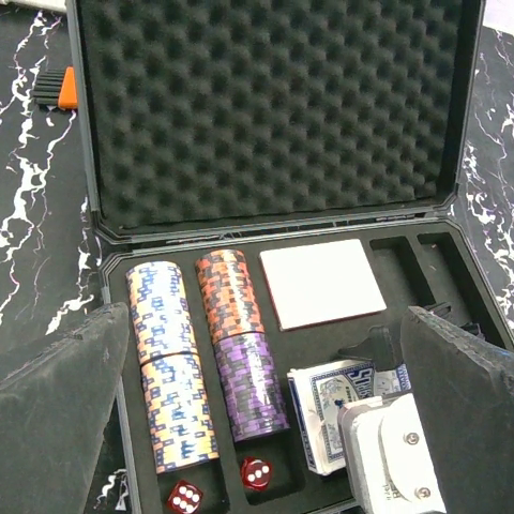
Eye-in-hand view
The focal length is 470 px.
**Find the left/right offset of the small red die seen at (182, 495) relative to the tips of the gripper.**
The lateral move that lines the hand up with the small red die seen at (182, 495) is 5.2 cm left.

